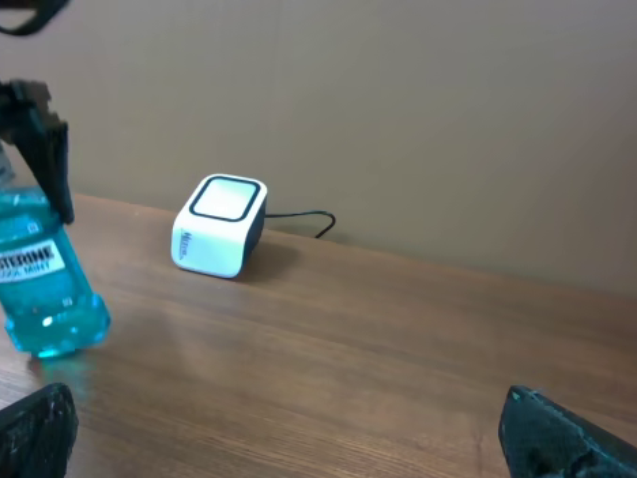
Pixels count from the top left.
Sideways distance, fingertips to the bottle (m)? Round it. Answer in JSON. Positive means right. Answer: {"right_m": -0.19}
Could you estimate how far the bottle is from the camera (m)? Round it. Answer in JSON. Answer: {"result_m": 0.32}
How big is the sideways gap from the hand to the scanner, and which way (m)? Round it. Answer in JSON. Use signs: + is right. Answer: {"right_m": -0.08}
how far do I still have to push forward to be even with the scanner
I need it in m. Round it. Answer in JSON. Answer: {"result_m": 0.40}
